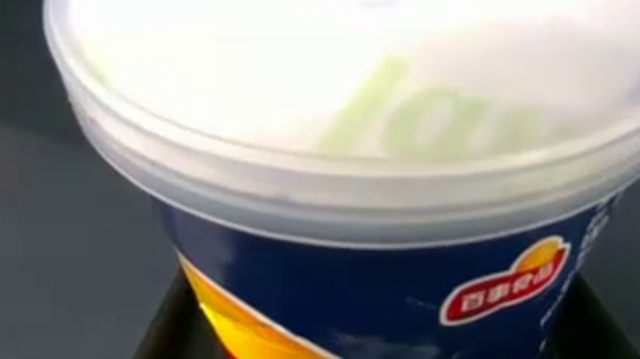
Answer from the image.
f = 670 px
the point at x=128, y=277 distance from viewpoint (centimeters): 29
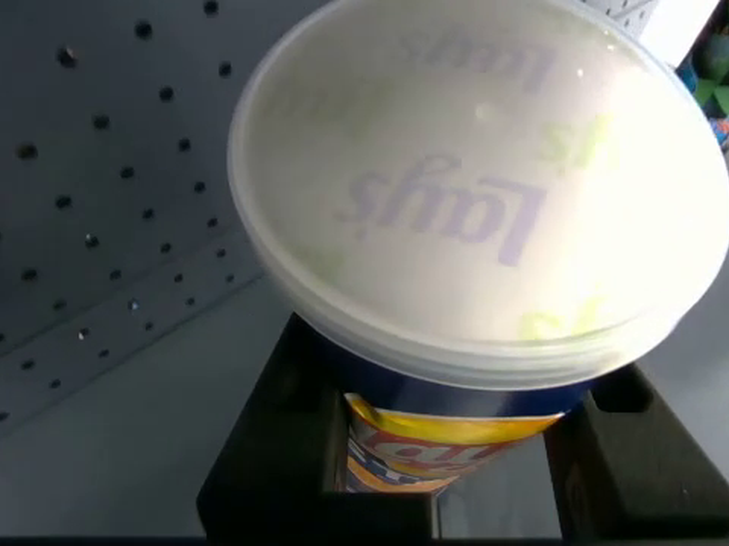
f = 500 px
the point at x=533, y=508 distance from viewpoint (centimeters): 23
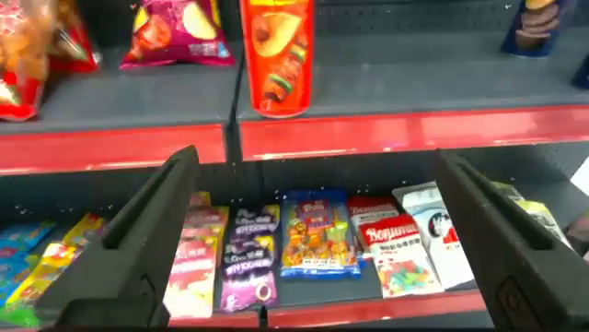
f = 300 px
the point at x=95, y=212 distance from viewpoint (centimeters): 75
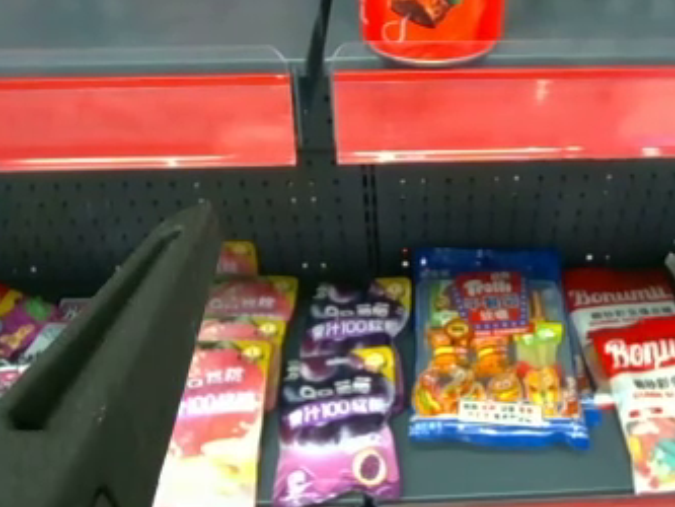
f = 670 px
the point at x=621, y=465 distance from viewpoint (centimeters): 56
